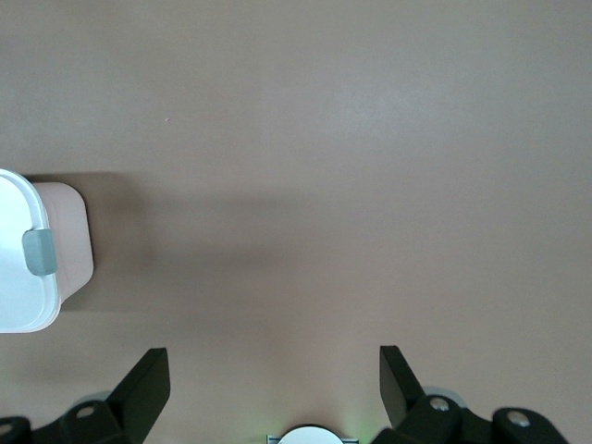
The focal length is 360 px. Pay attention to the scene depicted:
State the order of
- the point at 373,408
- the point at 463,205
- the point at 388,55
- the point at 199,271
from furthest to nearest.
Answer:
the point at 373,408
the point at 199,271
the point at 463,205
the point at 388,55

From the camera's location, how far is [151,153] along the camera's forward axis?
24.23 inches

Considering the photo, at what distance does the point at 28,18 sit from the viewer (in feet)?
1.894

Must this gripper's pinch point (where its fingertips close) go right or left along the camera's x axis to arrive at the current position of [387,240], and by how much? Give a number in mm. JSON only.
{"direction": "right", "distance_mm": 166}

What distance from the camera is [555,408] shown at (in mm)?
680

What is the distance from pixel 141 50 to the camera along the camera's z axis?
578 millimetres

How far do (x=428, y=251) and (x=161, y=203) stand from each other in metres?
0.479

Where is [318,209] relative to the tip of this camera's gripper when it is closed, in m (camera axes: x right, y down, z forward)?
(0.046, -0.084, 0.457)

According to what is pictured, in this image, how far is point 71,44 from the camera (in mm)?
583

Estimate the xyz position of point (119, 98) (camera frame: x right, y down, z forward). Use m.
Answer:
(-0.300, -0.210, 0.598)

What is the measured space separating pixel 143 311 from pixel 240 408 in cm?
27.5

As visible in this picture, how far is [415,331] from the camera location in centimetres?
66.2

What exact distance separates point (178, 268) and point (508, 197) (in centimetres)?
59.1

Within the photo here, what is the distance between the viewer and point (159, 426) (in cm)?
74.3

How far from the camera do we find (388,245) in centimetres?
62.8

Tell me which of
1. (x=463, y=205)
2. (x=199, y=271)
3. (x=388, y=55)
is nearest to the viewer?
(x=388, y=55)

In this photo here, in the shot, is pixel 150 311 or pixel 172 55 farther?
pixel 150 311

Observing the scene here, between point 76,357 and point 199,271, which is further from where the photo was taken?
point 76,357

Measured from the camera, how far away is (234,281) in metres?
0.660

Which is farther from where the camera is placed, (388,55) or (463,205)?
(463,205)

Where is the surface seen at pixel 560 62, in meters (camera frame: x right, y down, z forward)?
(0.404, -0.249, 0.548)

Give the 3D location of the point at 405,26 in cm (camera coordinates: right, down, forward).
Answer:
(16.6, -30.4, 54.8)

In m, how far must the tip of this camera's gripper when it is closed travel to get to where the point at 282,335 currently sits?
0.537

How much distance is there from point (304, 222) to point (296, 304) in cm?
15.7

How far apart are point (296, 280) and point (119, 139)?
395 mm

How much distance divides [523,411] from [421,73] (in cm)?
56.2

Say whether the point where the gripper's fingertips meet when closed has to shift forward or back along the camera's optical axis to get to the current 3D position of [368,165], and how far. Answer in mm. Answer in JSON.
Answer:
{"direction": "forward", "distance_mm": 435}
